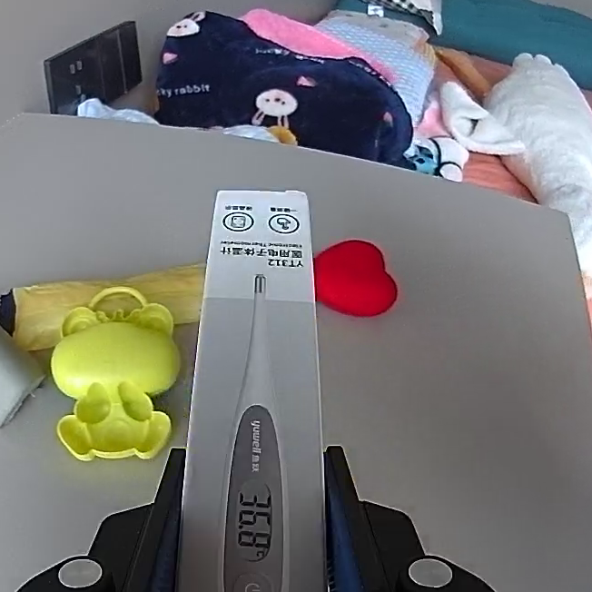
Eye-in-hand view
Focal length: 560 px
The yellow-green toy at x=112, y=360: how wide? (in centimetres) No need to be exact. Format: JSON -> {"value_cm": 5}
From the camera's point of view, is the yellow-green toy at x=112, y=360 or the red heart at x=354, y=282 farther away? Format: JSON -> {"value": "red heart"}
Please estimate how far the yellow-green toy at x=112, y=360 lies from the red heart at x=354, y=282. (in centimetres) No need to be exact. Format: JSON -> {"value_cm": 13}
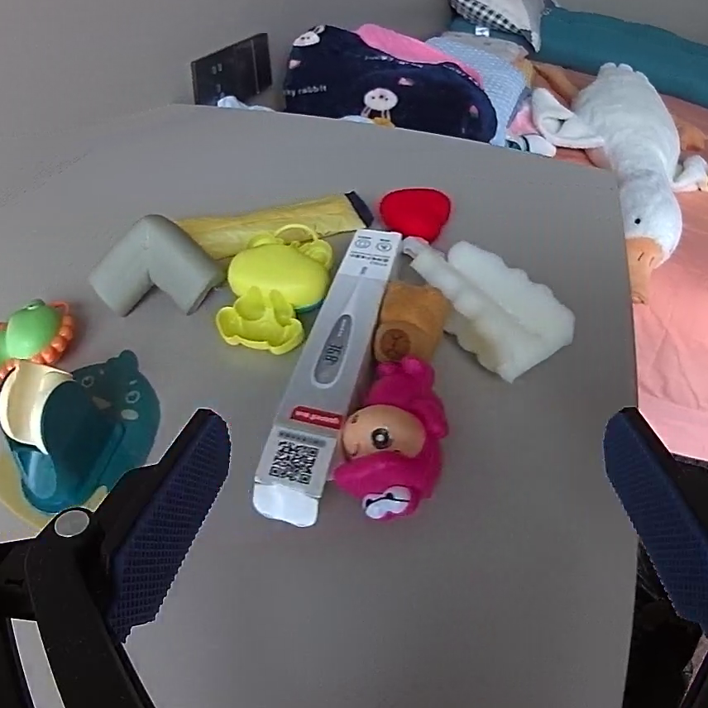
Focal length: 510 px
The pink-haired doll at x=391, y=437: how wide? (in centimetres) No need to be exact. Format: JSON -> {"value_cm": 4}
Please estimate how far the thermometer box at x=299, y=456 lies from the pink-haired doll at x=391, y=437. (in centimetres) No need to be exact. Format: JSON -> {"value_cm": 4}
